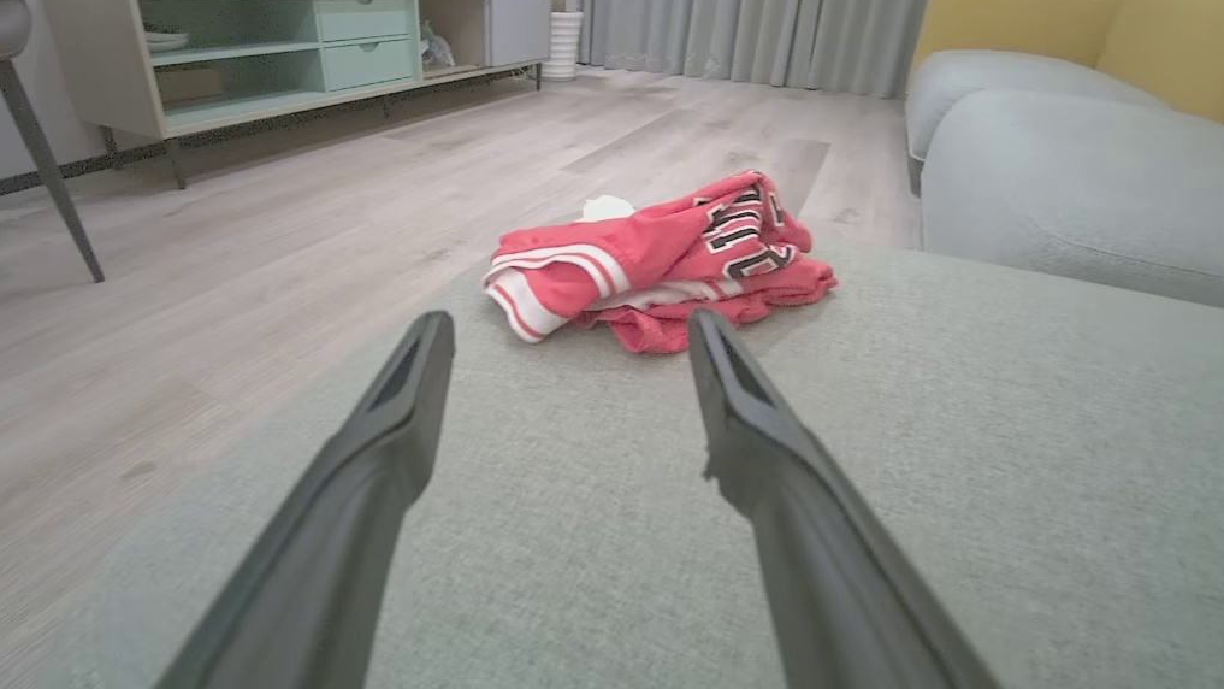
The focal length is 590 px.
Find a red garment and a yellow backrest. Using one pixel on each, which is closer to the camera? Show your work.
Red garment: pixel (703, 251), depth: about 30.8 cm
Yellow backrest: pixel (1206, 30), depth: about 143.1 cm
Compare the depths: 30.8 < 143.1
Answer: red garment
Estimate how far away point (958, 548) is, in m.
0.201
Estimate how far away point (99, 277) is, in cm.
112.0
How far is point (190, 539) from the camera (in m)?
0.211
